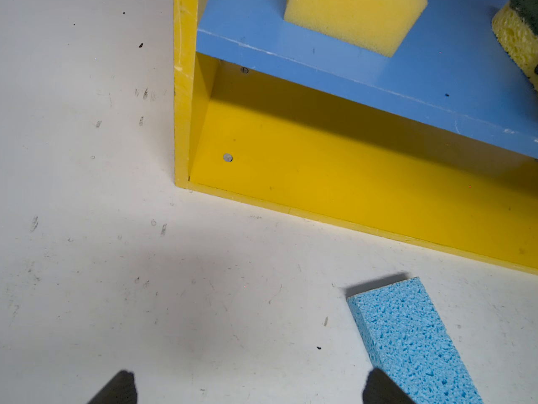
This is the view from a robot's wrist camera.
Aligning the claw with the yellow sponge at (365, 10) in the end effector's frame takes six centimetres to the right and eleven centimetres up.
For the fingers to line up with the blue sponge at (404, 335), the hand should shift thirteen centimetres to the right.
Right now, the yellow bottom level is twenty-six centimetres from the gripper tips.
The forward offset of the blue sponge at (404, 335) from the gripper's fingertips along the approach axis is eleven centimetres.
Counting only the direction the gripper points, the yellow sponge at (365, 10) is ahead of the jaw tips by thirteen centimetres.
